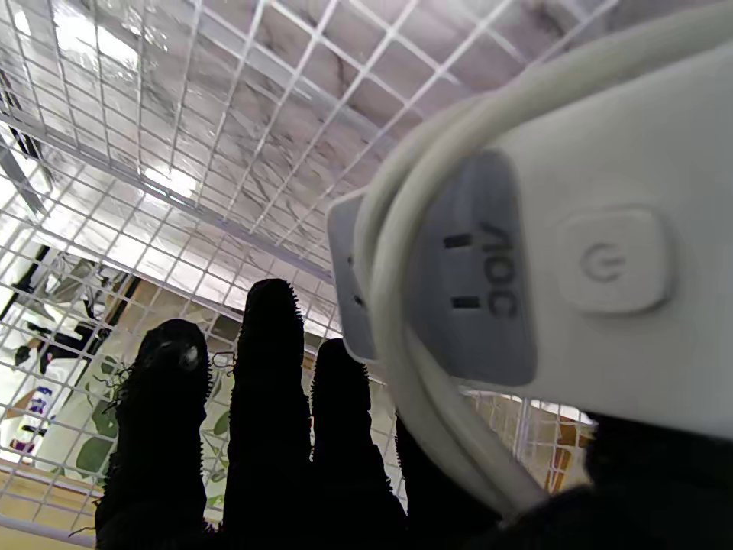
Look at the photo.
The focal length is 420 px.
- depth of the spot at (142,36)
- Roughly 14.6 centimeters
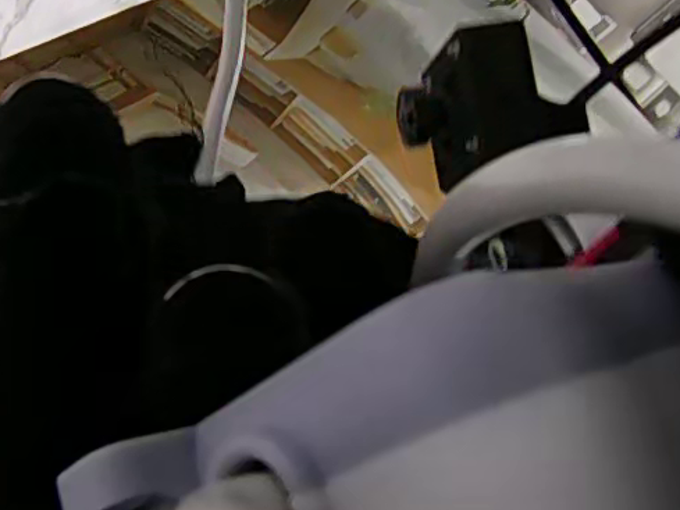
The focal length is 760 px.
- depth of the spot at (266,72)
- Roughly 106.0 centimeters
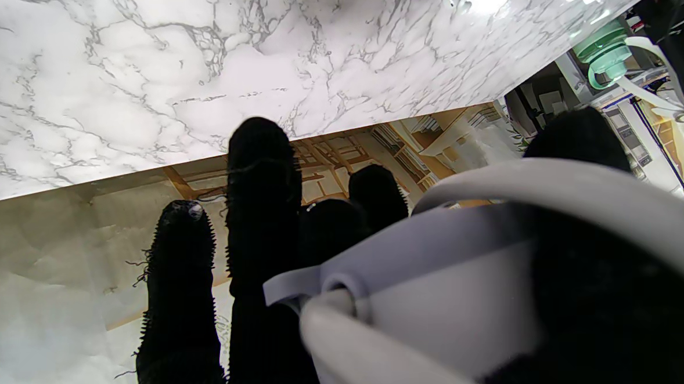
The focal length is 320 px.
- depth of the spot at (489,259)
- Roughly 6.3 centimeters
